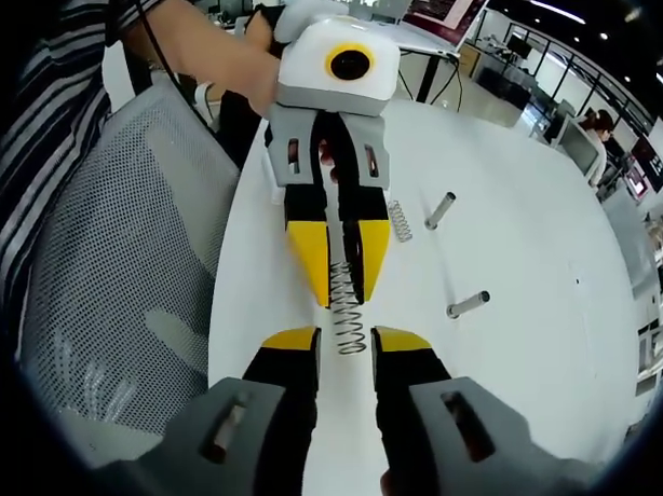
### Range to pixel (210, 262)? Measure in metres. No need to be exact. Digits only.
0.23

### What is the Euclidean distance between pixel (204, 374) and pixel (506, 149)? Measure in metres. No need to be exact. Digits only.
0.78

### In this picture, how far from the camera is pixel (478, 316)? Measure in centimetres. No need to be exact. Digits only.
22

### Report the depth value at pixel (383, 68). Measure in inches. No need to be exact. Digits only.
4

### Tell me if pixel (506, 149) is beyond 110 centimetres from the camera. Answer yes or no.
no

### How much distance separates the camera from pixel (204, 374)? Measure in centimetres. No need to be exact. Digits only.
19

